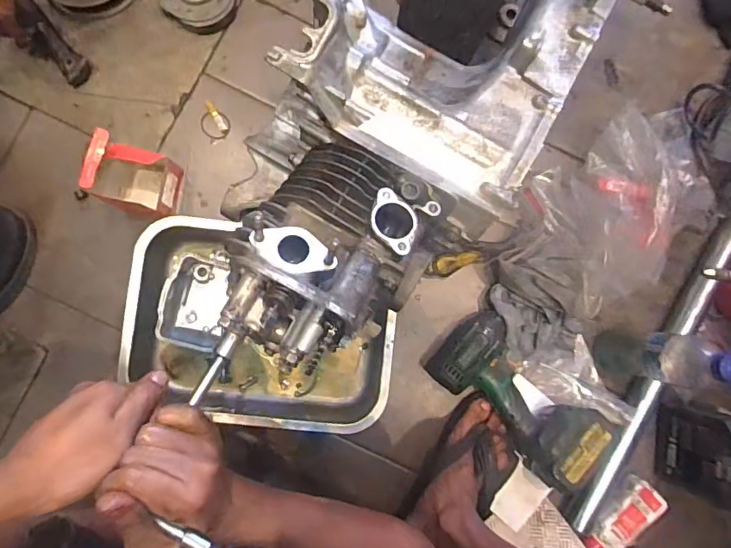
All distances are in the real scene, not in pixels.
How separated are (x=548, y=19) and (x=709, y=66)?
0.629 m

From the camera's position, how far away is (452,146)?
0.380 meters

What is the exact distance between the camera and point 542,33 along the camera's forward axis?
39.5cm

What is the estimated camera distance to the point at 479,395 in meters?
0.691

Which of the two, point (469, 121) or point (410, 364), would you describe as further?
point (410, 364)

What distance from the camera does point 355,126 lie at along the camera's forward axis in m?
0.380

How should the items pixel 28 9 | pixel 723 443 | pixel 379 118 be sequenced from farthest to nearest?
1. pixel 28 9
2. pixel 723 443
3. pixel 379 118

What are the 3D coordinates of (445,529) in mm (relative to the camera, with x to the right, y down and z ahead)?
(96, 308, 581)

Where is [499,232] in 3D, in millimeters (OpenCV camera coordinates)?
(211, -66, 759)

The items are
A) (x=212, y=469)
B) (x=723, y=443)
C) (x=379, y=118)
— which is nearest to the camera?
(x=212, y=469)

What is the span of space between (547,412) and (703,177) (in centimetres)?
46.1

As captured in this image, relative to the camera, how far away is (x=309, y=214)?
0.363m

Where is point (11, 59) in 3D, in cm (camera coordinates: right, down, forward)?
(-51.9, -31.4, 70.6)

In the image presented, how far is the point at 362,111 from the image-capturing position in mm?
379

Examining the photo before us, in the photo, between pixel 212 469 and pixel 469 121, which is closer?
pixel 212 469

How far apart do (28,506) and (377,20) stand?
0.436 metres

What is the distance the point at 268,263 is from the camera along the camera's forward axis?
328mm

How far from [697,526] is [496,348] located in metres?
0.479

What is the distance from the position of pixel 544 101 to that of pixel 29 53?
29.04 inches

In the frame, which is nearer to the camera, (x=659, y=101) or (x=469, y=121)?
(x=469, y=121)

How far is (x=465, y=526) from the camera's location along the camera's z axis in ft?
1.863

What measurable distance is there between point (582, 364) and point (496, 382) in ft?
0.537

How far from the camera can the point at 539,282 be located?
2.210 ft
